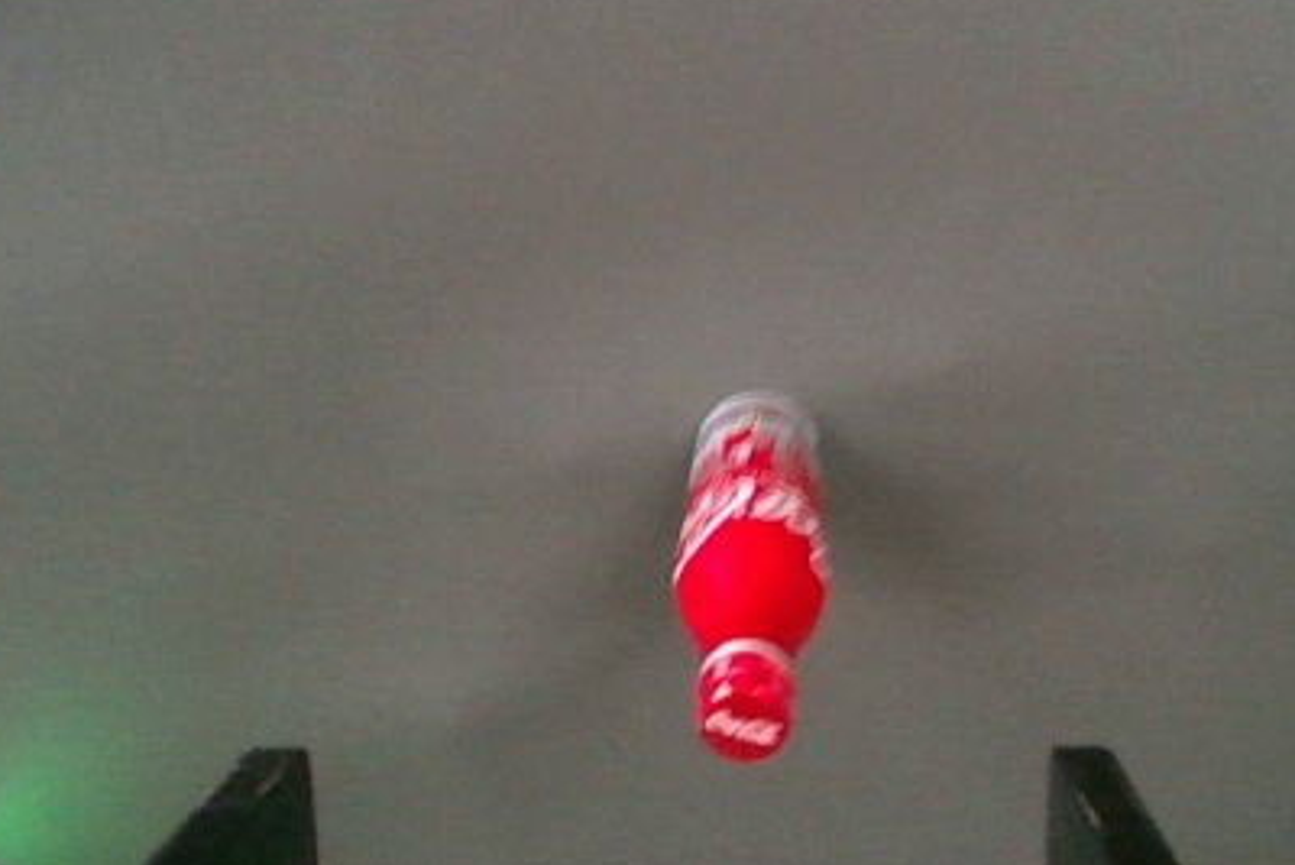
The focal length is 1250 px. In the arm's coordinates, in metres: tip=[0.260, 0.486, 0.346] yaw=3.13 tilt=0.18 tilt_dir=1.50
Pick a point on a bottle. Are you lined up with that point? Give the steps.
Bottle: at (749, 558)
Where the gripper would land: (732, 203)
Offset right in the picture: about 0.006 m
Offset up in the picture: about -0.084 m
Picture right, in the arm's axes = (cos(yaw), sin(yaw)) = (cos(3.13), sin(3.13)) = (-1.000, 0.012)
Picture up, in the arm's axes = (-sin(yaw), cos(yaw)) = (-0.012, -1.000)
Move = offset right * picture right + offset up * picture up = 0.006 * (-1.000, 0.012) + (-0.084) * (-0.012, -1.000) = (-0.005, 0.084) m
Target = tip + move = (0.260, 0.486) + (-0.005, 0.084) = (0.255, 0.570) m
Distance to move = sqrt((-0.005)^2 + 0.084^2) = 0.084 m
Lined up (within 0.02 m)? 0.084 >= 0.02, so no
